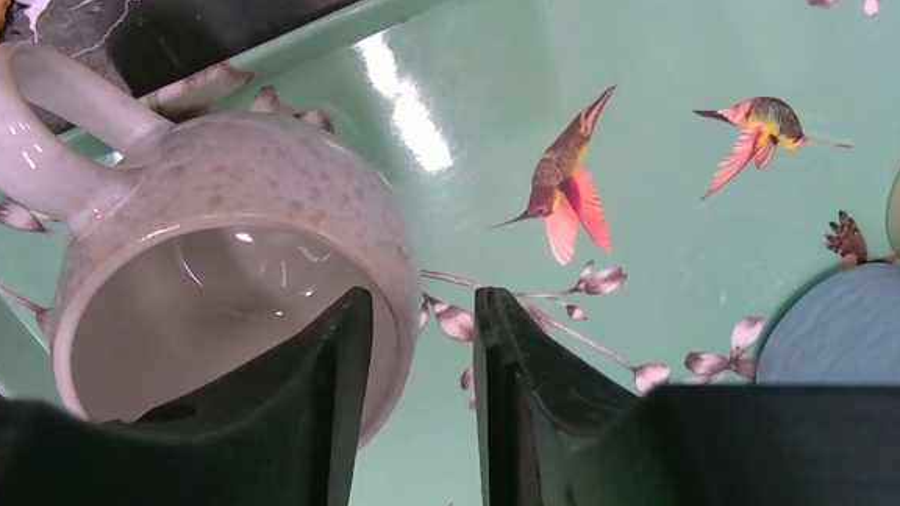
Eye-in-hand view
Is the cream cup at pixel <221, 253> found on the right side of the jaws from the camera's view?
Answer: nope
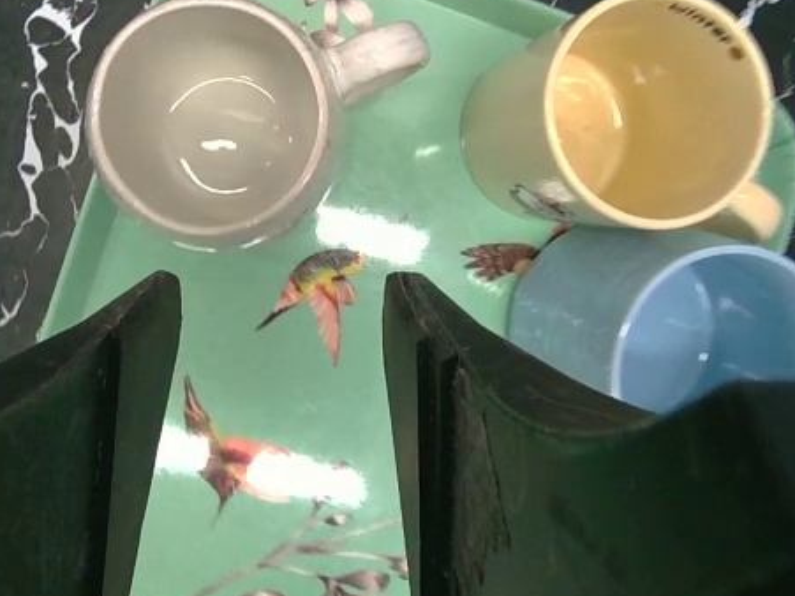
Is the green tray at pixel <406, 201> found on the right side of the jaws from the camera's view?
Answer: yep
